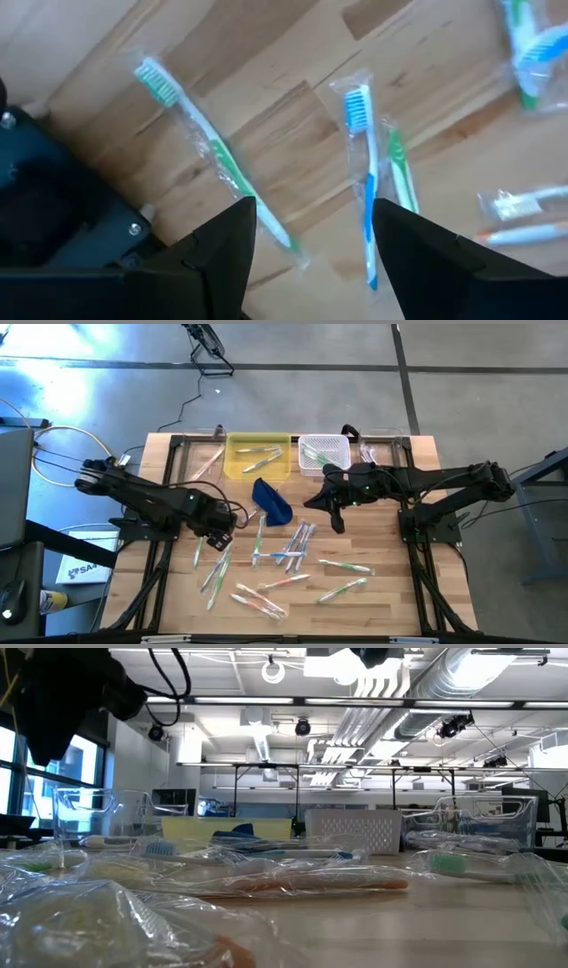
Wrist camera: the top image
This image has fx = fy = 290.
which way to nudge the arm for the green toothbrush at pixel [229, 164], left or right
left
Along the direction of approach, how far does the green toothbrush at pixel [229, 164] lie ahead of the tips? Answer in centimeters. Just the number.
10.4
